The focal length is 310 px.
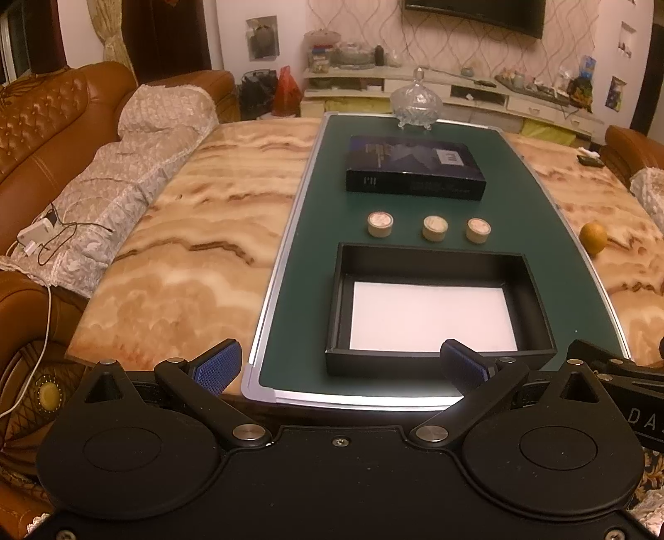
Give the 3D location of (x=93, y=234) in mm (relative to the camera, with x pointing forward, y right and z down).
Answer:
(714, -742, -97)

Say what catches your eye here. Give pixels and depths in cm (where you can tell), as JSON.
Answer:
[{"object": "orange", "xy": [594, 238], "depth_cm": 45.5}, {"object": "green board", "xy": [316, 258], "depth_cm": 47.2}, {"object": "glass lidded bowl", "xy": [417, 100]}, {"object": "open black box", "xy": [440, 254], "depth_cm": 40.3}, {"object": "marble table", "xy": [199, 258], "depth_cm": 49.3}]

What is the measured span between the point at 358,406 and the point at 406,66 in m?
2.370

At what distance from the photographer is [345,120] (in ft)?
2.812

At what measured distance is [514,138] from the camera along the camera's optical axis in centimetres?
85.0

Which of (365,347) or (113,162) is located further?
(113,162)

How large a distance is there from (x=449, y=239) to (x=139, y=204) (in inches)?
39.06

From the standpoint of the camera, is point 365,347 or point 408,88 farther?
point 408,88

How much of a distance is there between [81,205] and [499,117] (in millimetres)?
2527

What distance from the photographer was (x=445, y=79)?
1798 mm

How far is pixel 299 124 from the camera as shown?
0.878 meters

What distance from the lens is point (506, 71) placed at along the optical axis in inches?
70.63

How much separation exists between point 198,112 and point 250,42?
1.138m

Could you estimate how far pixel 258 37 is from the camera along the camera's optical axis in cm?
179.1

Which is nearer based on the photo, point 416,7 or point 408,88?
point 408,88

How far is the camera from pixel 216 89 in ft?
4.343

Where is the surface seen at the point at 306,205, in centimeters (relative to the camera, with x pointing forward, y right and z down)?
(56.3, -6.1, -11.4)

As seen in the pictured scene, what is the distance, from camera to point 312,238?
0.504 m
